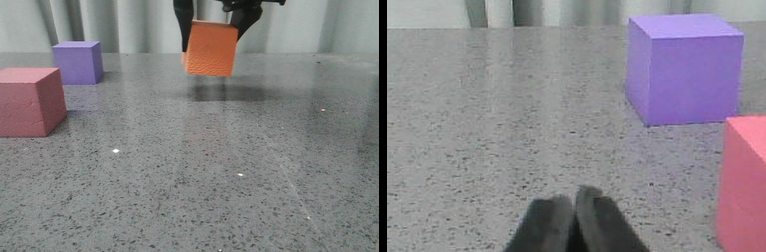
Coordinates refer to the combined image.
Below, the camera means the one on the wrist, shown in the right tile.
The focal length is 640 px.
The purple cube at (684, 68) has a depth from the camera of 16.0 in.
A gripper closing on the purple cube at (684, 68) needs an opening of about 3.1 in.
